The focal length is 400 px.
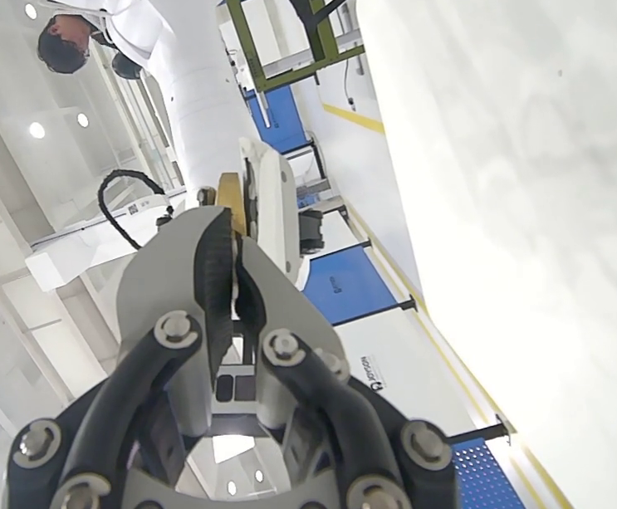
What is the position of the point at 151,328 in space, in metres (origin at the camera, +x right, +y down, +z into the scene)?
(-0.036, 0.017, 0.088)

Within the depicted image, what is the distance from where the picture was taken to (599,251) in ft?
0.985

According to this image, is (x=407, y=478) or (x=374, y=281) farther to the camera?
(x=374, y=281)

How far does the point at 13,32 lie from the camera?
144.82 inches

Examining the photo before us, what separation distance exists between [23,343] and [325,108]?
4.106 metres

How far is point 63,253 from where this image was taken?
346.8cm

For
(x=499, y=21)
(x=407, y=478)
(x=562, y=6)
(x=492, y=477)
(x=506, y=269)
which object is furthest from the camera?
(x=492, y=477)

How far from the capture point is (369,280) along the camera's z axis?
14.366ft

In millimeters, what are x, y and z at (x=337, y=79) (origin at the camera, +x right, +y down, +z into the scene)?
(274, -1636, 3736)

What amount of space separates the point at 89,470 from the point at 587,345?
1.281ft

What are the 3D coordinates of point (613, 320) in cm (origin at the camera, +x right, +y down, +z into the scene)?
(21.6, 4.7, 31.0)

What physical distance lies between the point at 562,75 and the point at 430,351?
10.707 feet

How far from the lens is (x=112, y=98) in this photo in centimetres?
489.9

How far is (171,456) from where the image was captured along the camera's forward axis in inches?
3.33

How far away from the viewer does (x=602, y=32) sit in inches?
9.13

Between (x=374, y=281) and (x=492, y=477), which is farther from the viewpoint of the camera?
(x=374, y=281)

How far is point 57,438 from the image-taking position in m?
0.067

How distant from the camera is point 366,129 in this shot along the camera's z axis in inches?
137.50

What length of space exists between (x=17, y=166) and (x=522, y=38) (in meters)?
4.854

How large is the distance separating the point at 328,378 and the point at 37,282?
4.076 metres

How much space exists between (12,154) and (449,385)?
15.250 ft

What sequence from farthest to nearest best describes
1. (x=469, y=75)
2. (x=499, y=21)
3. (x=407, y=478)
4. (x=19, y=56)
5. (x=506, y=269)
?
(x=19, y=56)
(x=506, y=269)
(x=469, y=75)
(x=499, y=21)
(x=407, y=478)

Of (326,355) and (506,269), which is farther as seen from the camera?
(506,269)
